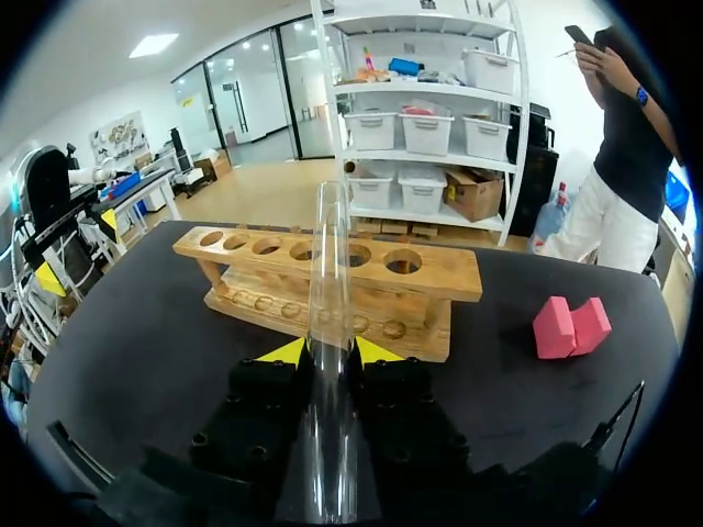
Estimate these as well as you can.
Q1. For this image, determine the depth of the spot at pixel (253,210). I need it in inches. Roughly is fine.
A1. The spot at pixel (253,210) sits about 87 inches away.

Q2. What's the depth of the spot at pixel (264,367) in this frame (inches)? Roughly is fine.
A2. Estimated at 3 inches.

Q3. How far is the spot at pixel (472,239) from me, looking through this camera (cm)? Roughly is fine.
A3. About 142 centimeters.

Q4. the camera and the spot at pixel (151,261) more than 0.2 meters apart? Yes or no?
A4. yes

